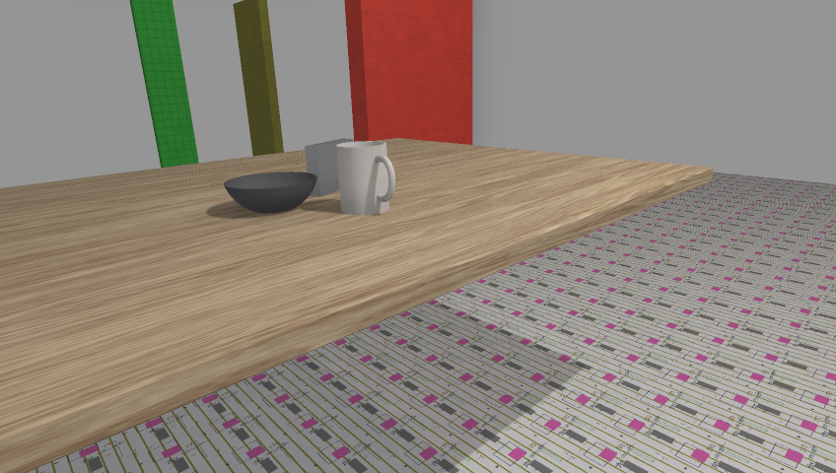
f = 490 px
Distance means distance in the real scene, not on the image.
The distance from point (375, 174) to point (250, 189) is 17.9 centimeters.
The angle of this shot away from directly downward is 73°.
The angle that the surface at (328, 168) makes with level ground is 90°.
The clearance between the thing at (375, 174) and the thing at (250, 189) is 4.1 centimeters.
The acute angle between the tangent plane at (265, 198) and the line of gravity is 29°.
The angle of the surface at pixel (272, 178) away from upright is 23°.
